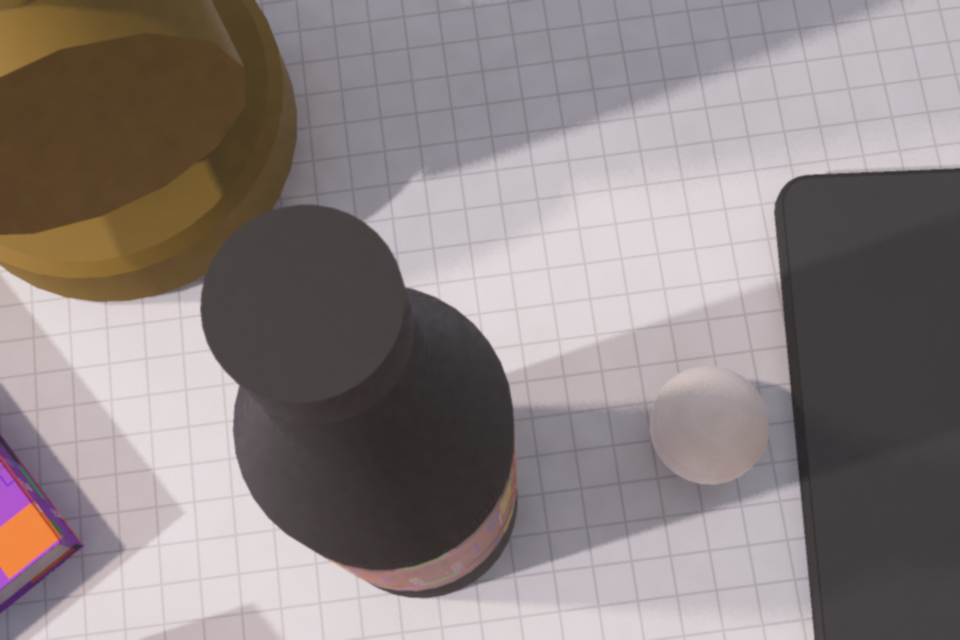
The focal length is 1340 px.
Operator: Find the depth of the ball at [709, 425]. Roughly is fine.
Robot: Approx. 39 centimeters.
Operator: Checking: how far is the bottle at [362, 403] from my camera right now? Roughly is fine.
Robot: Approx. 20 centimeters.
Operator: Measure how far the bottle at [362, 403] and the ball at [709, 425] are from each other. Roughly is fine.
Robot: Approx. 20 centimeters.
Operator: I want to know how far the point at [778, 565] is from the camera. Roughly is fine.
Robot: Approx. 41 centimeters.
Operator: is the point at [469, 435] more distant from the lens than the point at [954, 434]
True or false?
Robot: False.
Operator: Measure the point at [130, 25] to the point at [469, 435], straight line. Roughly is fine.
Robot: Approx. 13 centimeters.
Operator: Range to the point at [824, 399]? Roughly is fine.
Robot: Approx. 41 centimeters.
